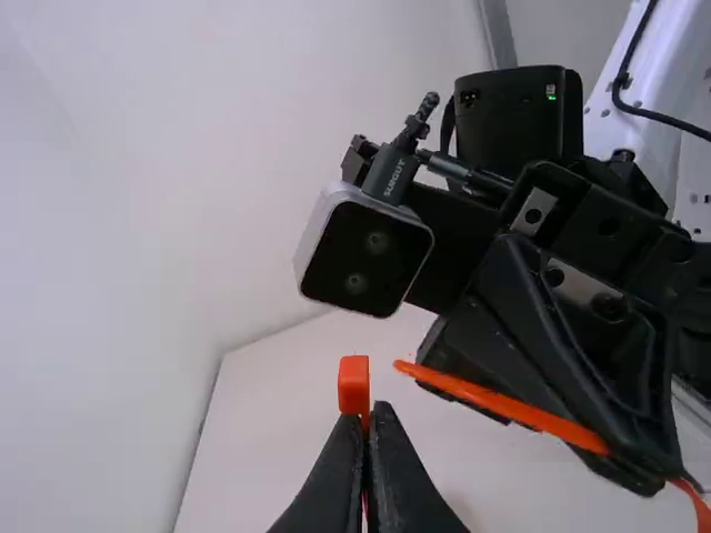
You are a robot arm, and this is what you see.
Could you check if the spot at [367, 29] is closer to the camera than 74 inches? Yep
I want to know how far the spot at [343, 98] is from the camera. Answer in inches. 32.8 inches or so.
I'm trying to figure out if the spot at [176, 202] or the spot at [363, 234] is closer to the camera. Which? That would be the spot at [363, 234].
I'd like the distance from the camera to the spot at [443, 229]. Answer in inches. Approximately 6.6 inches.
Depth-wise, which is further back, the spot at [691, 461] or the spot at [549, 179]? It's the spot at [691, 461].
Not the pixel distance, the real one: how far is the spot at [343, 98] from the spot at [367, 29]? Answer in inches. Roughly 5.0 inches in a straight line.
